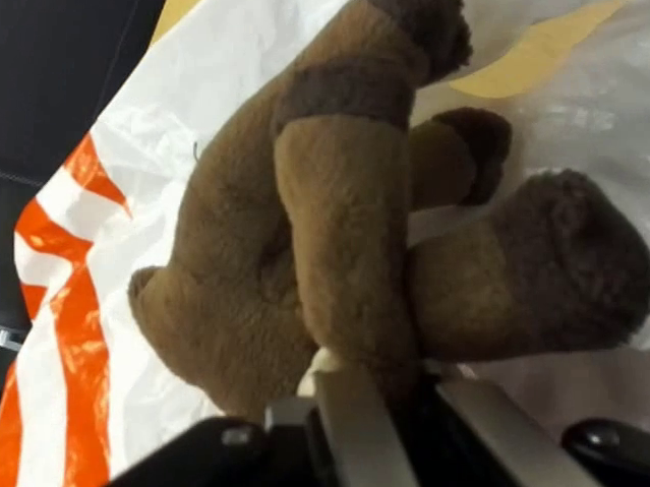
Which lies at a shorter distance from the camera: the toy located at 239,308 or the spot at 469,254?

spot at 469,254

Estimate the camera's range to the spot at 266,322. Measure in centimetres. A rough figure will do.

17

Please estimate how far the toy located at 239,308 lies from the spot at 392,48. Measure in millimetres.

64

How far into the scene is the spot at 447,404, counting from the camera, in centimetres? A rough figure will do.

14

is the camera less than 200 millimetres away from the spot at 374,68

Yes.

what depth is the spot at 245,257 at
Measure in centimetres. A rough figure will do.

17

